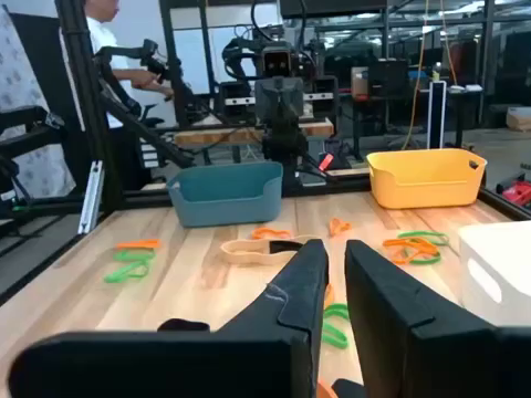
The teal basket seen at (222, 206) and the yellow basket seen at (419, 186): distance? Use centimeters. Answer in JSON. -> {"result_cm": 34.3}
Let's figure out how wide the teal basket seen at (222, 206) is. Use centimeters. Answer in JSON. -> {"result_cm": 18.9}
